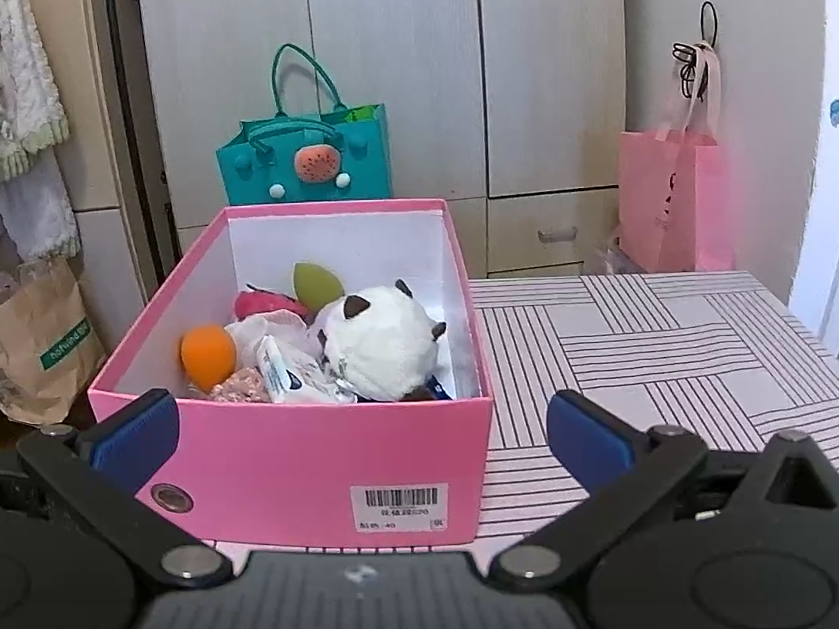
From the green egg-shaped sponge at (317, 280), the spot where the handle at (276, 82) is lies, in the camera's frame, 5 inches to the left, 15 inches up and 25 inches forward.
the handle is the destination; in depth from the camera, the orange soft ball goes farther
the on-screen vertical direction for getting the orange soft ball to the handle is up
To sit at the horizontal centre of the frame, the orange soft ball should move right.
